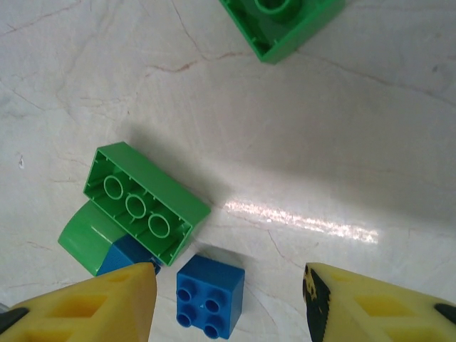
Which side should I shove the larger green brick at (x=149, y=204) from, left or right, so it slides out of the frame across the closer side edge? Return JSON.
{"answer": "right"}
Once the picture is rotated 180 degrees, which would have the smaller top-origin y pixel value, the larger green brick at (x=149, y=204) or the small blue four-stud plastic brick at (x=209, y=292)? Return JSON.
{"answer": "the small blue four-stud plastic brick"}
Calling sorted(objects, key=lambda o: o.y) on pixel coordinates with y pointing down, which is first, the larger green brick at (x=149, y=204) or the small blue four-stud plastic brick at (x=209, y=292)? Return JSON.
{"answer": "the larger green brick"}
